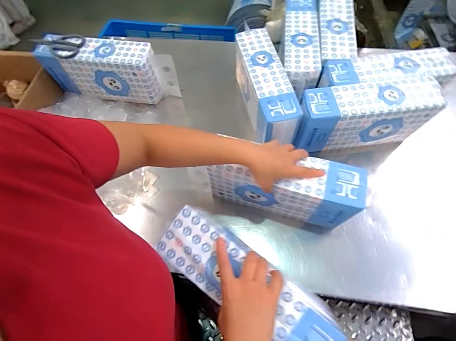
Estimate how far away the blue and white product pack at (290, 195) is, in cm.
58.7
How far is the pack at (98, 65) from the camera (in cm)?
76.9
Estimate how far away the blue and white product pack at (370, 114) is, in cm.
65.7
